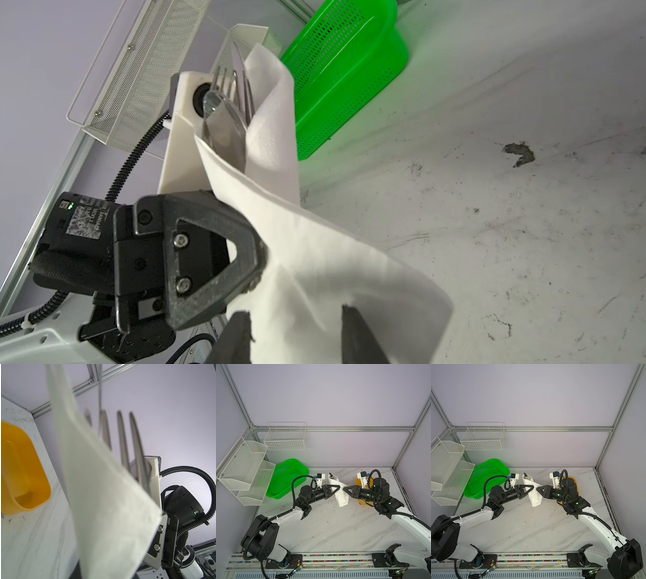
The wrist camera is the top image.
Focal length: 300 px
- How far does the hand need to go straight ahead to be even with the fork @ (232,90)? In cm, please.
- 8.7 cm.
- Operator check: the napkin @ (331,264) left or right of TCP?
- Right.
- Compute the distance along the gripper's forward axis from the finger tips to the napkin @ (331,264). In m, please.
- 0.006 m.
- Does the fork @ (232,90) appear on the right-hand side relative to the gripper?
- No.
